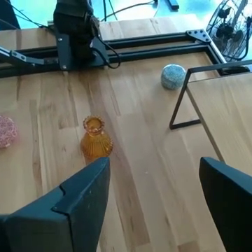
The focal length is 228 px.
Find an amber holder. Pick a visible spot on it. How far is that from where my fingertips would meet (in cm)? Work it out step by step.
Where the fingertips would meet: pixel (159, 164), depth ≈ 10.9 cm
Amber holder: pixel (94, 137), depth ≈ 44.4 cm
Forward = object depth - fingertip depth = 44.4 - 10.9 = 33.5 cm
Right of the fingertips ≈ -9.4 cm
Down from the fingertips ≈ 0.4 cm
Straight-line distance = √(forward² + right² + down²) = √(33.5² + (-9.4)² + 0.4²) = 34.8 cm
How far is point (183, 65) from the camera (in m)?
0.646
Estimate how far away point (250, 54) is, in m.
1.983
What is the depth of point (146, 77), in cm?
60.9
